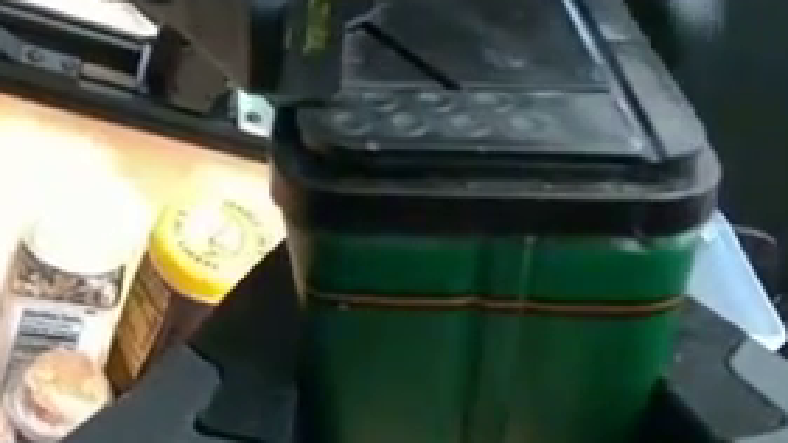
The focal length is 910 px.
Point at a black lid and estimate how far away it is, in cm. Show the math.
Position in the image: (500, 119)
Opposite edges: (302, 68), (666, 72)
Apparent size = sqrt((666 - 302)^2 + (72 - 68)^2) = 364 px
Actual size ≈ 3.0 cm
Distance = focal length * actual size / apparent size = 910 * 3.0 / 364 = 7.5 cm
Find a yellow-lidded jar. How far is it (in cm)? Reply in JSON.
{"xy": [214, 234], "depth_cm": 35.6}
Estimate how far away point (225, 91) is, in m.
0.577
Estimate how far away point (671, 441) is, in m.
0.064
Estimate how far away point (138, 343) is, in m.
0.374
